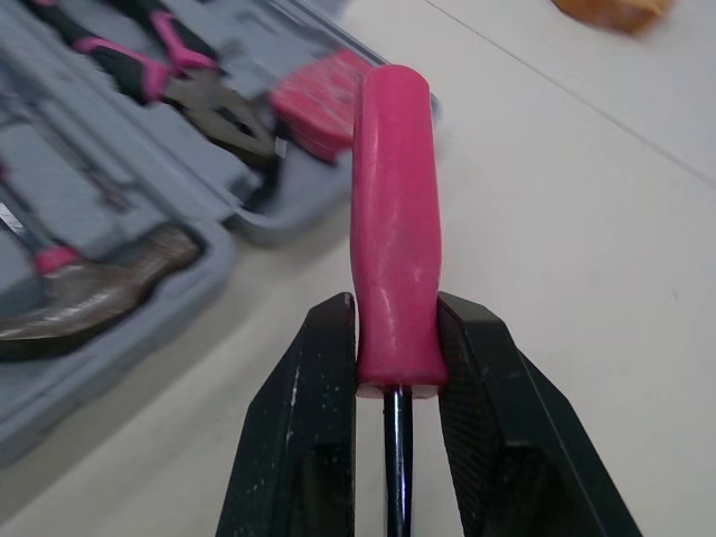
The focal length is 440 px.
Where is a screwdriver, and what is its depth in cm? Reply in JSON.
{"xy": [394, 224], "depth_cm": 9.4}
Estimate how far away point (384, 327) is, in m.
0.085
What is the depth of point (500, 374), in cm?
6.8
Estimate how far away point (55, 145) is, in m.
0.161
